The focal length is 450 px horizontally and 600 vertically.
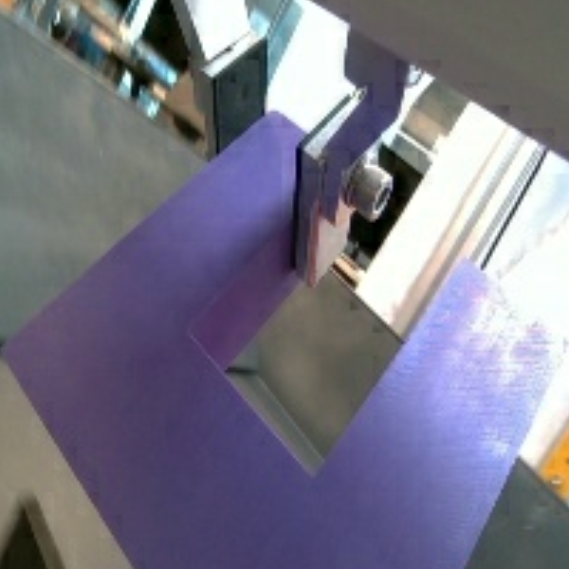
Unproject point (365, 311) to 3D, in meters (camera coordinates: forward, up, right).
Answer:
(0.583, -0.027, 0.104)

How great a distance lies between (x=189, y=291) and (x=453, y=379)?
64 millimetres

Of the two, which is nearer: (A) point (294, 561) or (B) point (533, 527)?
(A) point (294, 561)

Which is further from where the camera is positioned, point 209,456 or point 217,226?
point 217,226

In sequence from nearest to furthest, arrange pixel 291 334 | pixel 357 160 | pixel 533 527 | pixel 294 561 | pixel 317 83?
pixel 294 561, pixel 357 160, pixel 533 527, pixel 291 334, pixel 317 83

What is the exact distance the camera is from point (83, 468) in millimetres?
88

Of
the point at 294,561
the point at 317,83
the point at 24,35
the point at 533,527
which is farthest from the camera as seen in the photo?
the point at 317,83

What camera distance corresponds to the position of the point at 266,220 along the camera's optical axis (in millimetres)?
122

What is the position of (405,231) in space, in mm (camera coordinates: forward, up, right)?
(669, 57, 176)

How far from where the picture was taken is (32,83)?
36.2 centimetres

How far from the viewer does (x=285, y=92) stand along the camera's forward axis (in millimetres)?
2666

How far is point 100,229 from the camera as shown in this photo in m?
0.403

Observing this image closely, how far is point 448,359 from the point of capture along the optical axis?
104 mm

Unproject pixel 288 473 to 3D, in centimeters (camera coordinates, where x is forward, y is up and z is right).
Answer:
(9.0, -2.9, 0.1)

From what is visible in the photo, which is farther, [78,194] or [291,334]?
[291,334]

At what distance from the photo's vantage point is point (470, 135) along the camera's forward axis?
0.655 meters

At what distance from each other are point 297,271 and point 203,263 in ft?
0.113

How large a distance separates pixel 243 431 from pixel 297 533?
0.019 m

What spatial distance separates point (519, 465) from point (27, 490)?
47.4cm

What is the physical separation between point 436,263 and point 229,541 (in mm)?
593

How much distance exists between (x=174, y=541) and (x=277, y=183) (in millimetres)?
78

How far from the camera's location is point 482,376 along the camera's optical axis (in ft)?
0.337

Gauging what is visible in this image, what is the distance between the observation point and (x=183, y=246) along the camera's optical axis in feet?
0.379
